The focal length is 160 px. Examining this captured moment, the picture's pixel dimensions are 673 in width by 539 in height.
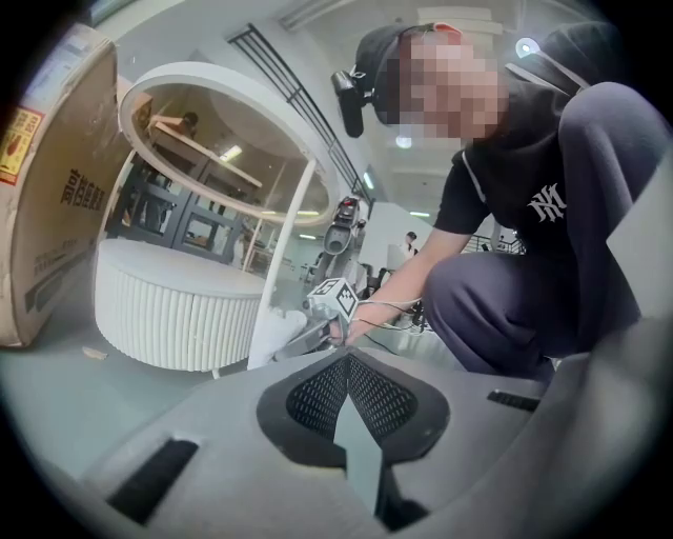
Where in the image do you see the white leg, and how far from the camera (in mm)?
(277, 263), 194 mm

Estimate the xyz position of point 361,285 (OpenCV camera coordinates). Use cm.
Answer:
(43.5, 38.7, 329.6)

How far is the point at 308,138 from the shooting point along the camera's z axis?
17.0 centimetres

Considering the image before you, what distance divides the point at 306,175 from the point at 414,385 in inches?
9.61

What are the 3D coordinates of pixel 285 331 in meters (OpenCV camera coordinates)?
(-0.078, 0.090, 0.208)

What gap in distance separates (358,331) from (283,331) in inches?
7.91

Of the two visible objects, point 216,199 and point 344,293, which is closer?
point 344,293

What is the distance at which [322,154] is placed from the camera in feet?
0.643

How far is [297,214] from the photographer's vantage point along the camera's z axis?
0.672ft

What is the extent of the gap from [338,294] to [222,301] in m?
0.197

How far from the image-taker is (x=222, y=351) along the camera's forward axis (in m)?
0.214

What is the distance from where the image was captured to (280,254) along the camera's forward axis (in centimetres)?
19.6

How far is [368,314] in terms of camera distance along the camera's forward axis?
1.193 feet

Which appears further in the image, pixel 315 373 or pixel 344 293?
pixel 344 293

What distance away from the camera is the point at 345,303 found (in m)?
0.302

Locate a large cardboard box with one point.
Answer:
(53, 190)

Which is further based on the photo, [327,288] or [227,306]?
[327,288]

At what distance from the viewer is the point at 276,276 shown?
19.4 cm

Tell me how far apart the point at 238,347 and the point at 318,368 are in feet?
0.839
